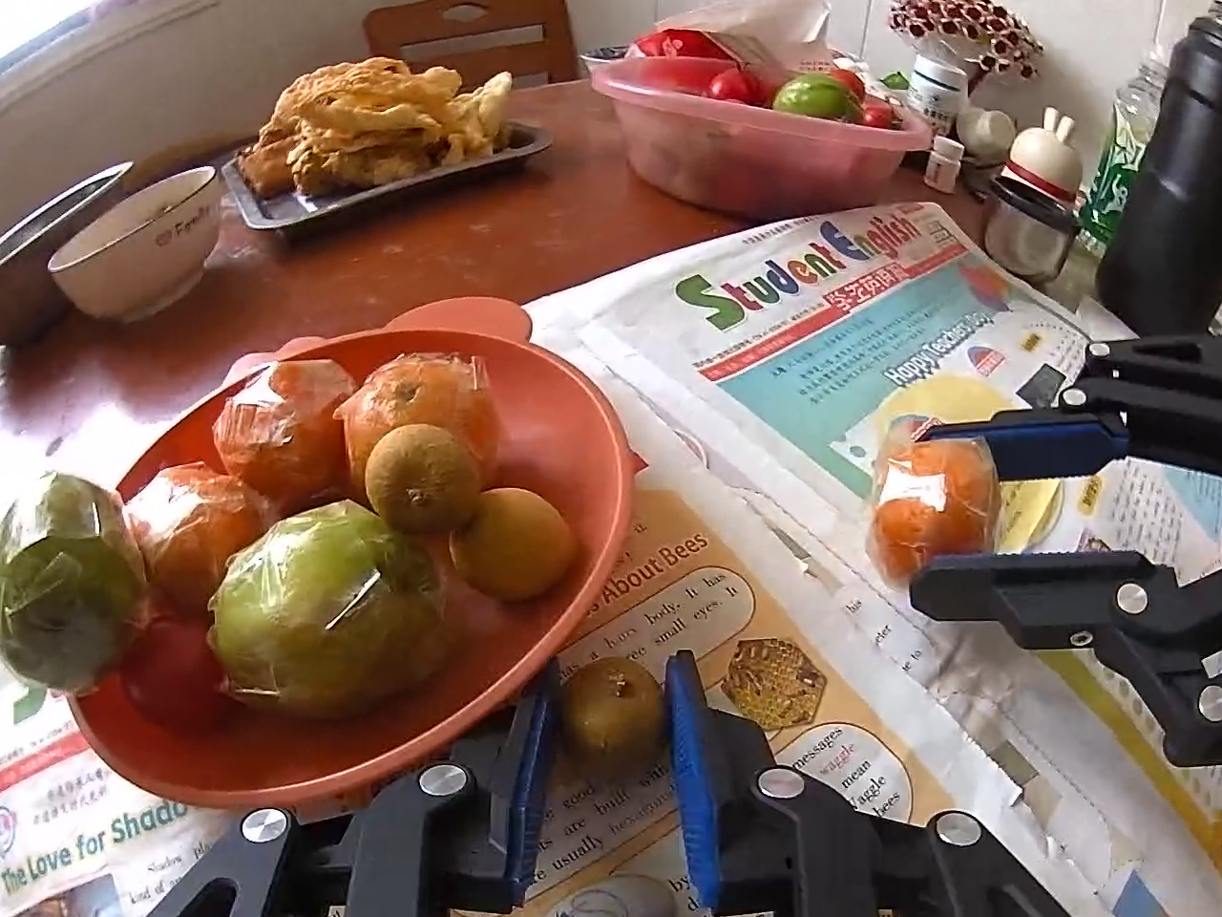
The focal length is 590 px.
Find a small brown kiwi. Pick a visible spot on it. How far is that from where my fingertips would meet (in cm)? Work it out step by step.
Where the fingertips would meet: pixel (608, 685), depth ~ 13.1 cm
Small brown kiwi: pixel (420, 471), depth ~ 11.0 cm
Forward = object depth - fingertip depth = 11.0 - 13.1 = -2.1 cm
Right of the fingertips ~ -3.7 cm
Down from the fingertips ~ -4.7 cm
Distance = sqrt(forward**2 + right**2 + down**2) = sqrt((-2.1)**2 + (-3.7)**2 + (-4.7)**2) = 6.3 cm
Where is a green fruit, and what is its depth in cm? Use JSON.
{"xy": [330, 613], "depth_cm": 9.5}
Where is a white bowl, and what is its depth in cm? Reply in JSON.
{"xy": [144, 251], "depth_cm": 19.9}
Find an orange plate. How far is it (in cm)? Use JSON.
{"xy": [563, 449], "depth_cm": 14.8}
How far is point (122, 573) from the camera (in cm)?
8.7
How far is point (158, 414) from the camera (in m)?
0.188
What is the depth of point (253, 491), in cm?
13.0
